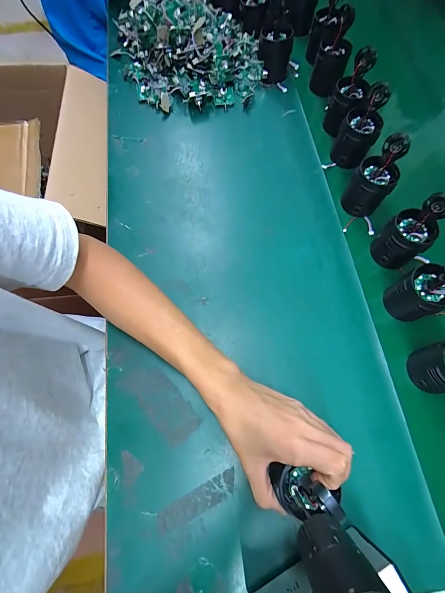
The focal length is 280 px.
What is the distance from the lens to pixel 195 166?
462 millimetres

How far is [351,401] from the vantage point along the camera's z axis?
1.133 feet

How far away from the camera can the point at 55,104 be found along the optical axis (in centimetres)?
58.5

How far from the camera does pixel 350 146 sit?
42.5 centimetres

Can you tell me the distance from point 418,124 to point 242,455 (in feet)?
3.767

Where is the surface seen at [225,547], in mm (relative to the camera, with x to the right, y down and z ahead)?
(3, 261, 289)

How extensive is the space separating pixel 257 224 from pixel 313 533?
0.360m

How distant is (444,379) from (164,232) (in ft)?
1.305

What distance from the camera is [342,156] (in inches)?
17.61

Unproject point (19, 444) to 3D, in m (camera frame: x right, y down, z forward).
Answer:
(-0.201, 0.146, 0.275)

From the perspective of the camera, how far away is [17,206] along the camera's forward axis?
9.25 inches

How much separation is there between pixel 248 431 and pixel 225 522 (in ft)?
0.372

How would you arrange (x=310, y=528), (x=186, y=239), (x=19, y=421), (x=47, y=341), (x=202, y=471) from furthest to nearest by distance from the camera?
(x=186, y=239)
(x=47, y=341)
(x=202, y=471)
(x=19, y=421)
(x=310, y=528)

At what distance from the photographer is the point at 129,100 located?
504mm

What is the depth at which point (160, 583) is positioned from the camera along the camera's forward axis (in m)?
0.277

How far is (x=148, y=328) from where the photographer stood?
0.303 m

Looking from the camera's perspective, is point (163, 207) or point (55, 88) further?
point (55, 88)

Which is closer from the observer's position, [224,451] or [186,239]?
[224,451]

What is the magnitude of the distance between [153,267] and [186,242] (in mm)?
62

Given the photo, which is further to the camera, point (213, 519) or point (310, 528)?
point (213, 519)

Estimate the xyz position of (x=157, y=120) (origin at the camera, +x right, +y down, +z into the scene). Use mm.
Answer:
(-114, -310, 491)

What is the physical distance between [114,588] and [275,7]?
795 millimetres

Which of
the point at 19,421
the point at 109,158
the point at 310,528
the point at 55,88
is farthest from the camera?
the point at 55,88
